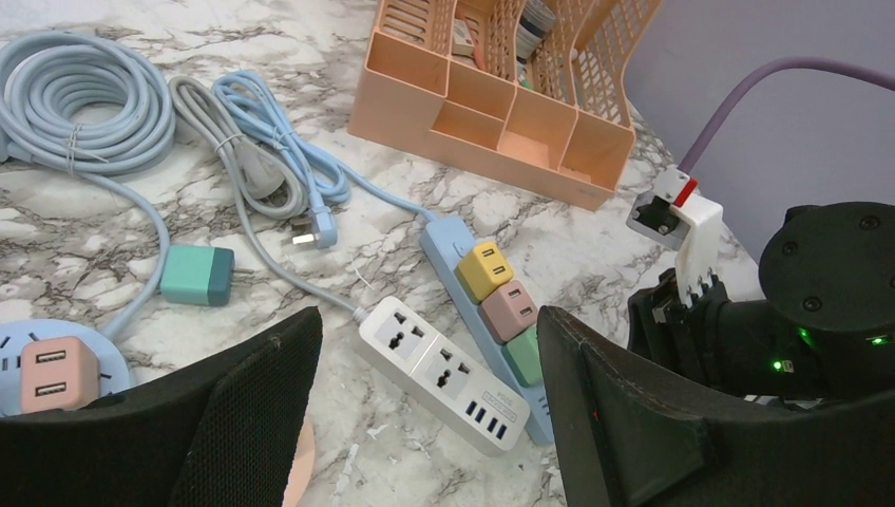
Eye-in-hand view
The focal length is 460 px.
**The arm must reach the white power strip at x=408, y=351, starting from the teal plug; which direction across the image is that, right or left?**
right

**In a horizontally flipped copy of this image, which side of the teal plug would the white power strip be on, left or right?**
left

